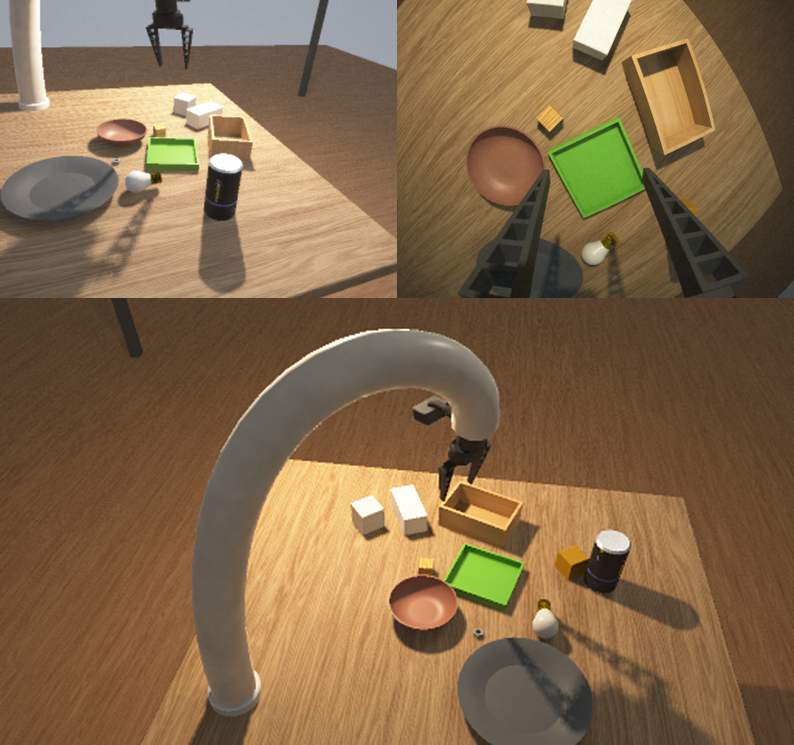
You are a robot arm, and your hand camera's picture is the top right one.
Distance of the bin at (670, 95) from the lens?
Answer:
About 36 centimetres
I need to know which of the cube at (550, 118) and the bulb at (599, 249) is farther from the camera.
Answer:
The bulb
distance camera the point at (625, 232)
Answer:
About 42 centimetres
